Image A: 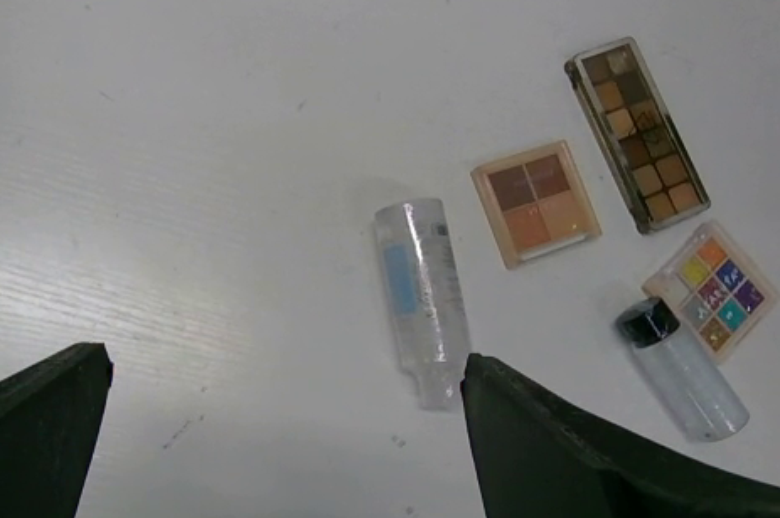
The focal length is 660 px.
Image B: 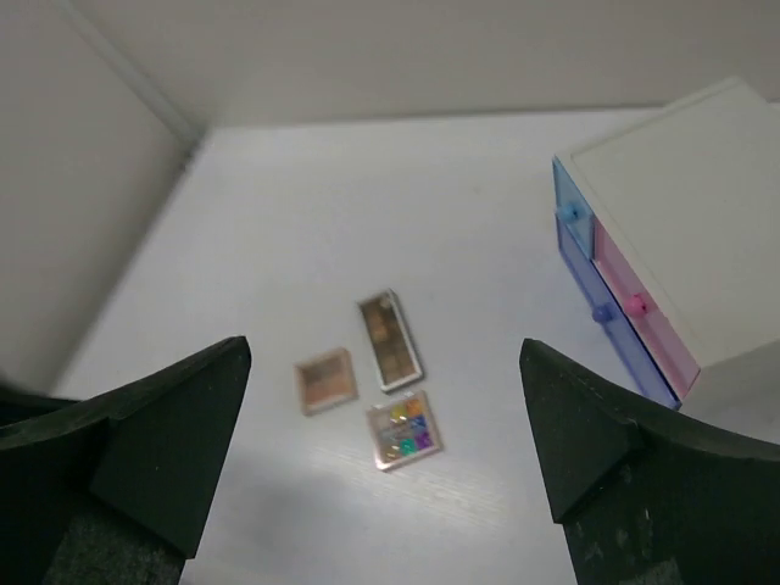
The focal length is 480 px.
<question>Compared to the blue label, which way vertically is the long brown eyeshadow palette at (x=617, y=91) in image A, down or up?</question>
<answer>up</answer>
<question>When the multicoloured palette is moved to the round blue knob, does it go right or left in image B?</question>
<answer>right</answer>
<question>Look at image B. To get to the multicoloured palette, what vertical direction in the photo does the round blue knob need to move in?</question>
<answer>down</answer>
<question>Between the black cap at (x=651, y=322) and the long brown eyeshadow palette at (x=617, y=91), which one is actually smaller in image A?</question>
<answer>black cap</answer>
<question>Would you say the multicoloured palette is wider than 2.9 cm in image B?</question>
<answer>Yes.</answer>
